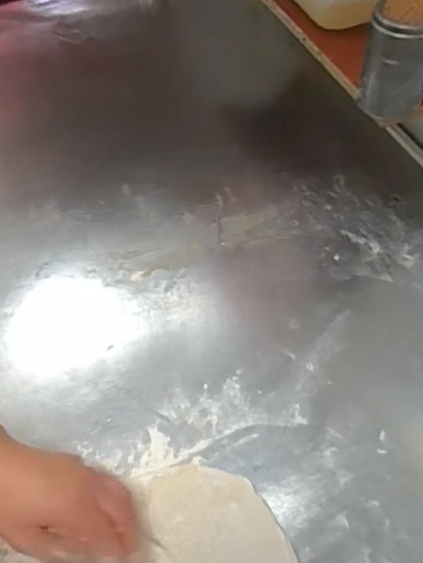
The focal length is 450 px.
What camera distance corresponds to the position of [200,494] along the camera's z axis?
429 millimetres

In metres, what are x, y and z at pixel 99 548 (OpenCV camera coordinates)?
(-0.087, 0.209, 0.358)

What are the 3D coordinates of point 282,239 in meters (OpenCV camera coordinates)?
(0.097, -0.057, 0.614)

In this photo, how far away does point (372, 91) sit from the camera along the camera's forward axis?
0.446 meters

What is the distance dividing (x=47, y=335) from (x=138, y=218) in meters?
0.214

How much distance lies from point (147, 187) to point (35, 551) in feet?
1.636

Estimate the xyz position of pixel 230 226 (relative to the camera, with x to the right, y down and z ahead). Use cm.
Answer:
(2.7, -7.8, 63.4)

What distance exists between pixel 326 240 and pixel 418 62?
25.7cm

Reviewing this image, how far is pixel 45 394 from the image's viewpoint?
0.521 metres

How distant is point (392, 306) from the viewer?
1.794 feet

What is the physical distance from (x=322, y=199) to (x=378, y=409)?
12.31 inches

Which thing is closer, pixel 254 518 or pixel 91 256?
pixel 254 518

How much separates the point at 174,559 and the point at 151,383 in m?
0.179

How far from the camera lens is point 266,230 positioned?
621mm

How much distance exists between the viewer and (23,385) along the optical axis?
52.9 cm

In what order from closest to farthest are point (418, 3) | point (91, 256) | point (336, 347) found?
point (418, 3) → point (336, 347) → point (91, 256)

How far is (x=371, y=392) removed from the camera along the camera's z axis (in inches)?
19.31

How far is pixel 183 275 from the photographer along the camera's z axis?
60.1 cm

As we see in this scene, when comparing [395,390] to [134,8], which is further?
[134,8]

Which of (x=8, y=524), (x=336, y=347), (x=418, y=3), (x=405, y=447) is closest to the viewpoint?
(x=8, y=524)

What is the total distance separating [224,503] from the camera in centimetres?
42.3

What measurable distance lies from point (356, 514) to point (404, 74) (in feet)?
1.355

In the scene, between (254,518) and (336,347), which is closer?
(254,518)
